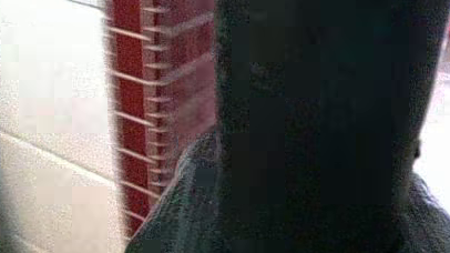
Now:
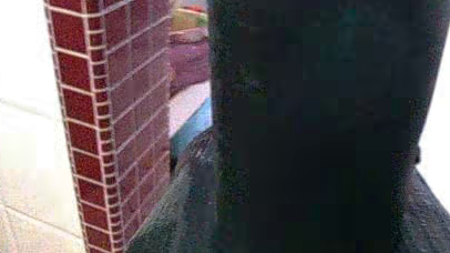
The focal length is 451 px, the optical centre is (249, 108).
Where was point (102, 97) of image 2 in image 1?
[157, 164]
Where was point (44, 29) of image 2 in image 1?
[106, 92]
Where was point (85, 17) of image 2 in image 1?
[147, 84]
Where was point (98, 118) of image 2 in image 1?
[152, 184]
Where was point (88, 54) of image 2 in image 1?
[147, 121]
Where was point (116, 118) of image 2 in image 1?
hidden
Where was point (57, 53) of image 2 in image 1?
[116, 117]
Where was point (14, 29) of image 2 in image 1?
[77, 90]
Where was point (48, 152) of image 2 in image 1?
[101, 211]
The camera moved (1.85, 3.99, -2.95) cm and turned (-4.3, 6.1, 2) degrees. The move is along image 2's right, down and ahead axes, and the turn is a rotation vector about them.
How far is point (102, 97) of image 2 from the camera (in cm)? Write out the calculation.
In image 1: (157, 164)
Lens distortion: small
With the camera's turn undone = (157, 164) rotated by (4.3, -6.1, -2) degrees = (108, 135)
Disparity in y = 135 - 97 = 38 px
Pixels from centre = 135 - 108 = 27 px
Depth = (focal length × move down - pixels from centre × move ahead) / disparity = (451 × 3.99 - 27 × (-2.95)) / 38 = (1799.49 - (-79.65)) / 38 = 1879.14 / 38 = 49.5 cm
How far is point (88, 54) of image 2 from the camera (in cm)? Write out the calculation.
In image 1: (147, 121)
Lens distortion: small
With the camera's turn undone = (147, 121) rotated by (4.3, -6.1, -2) degrees = (95, 92)
Disparity in y = 92 - 54 = 38 px
Pixels from centre = 92 - 108 = -16 px
Depth = (focal length × move down - pixels from centre × move ahead) / disparity = (451 × 3.99 - (-16) × (-2.95)) / 38 = (1799.49 - 47.2) / 38 = 1752.29 / 38 = 46.1 cm
